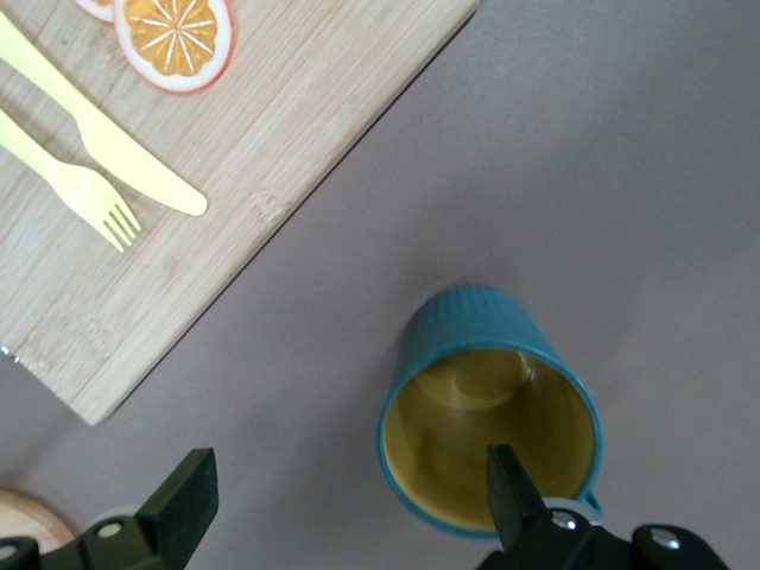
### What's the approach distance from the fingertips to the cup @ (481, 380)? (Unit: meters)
I'd say 0.098 meters.

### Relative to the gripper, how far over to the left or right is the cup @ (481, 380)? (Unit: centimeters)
About 6.8 centimeters to the right.

